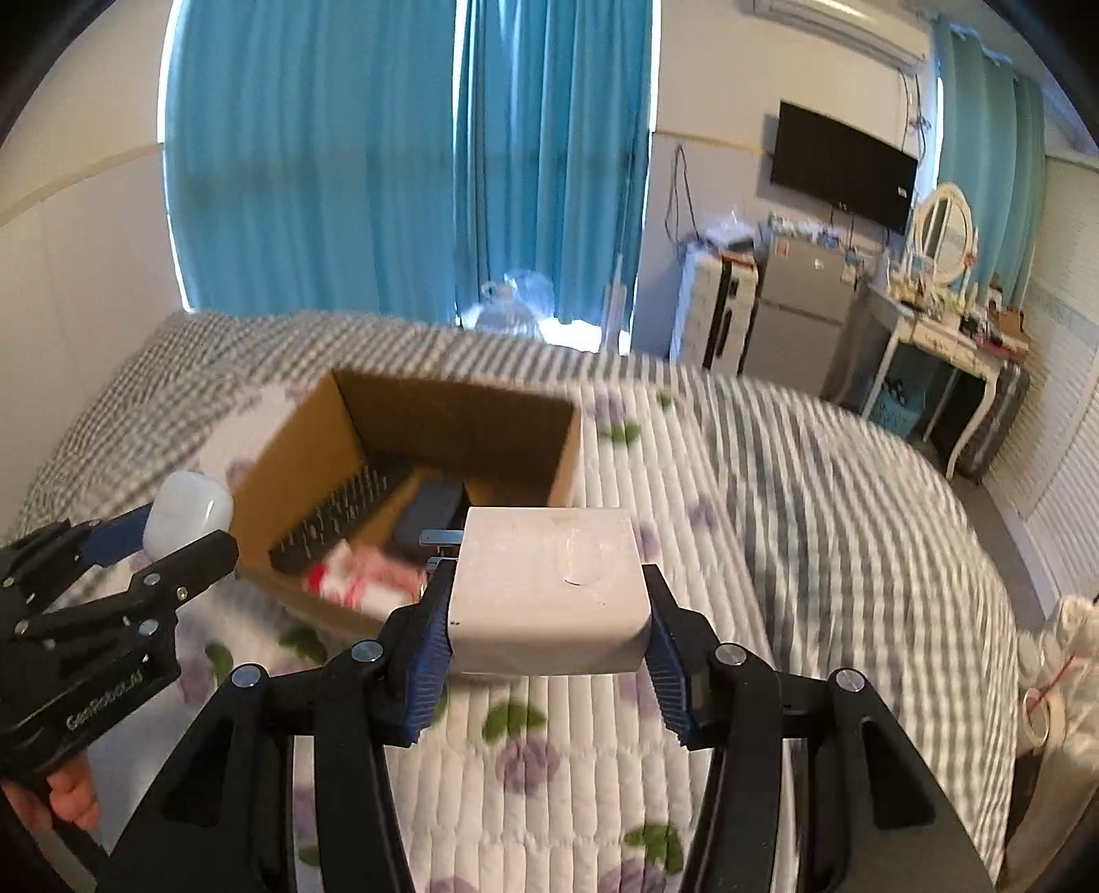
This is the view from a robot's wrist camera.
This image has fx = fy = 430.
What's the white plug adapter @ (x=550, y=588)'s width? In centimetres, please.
5 centimetres
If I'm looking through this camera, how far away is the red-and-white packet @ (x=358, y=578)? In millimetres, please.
296 millimetres
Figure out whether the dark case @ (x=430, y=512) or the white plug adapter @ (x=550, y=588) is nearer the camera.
the white plug adapter
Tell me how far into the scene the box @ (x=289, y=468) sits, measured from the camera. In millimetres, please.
304 millimetres
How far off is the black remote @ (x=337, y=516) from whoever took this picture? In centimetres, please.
33 centimetres
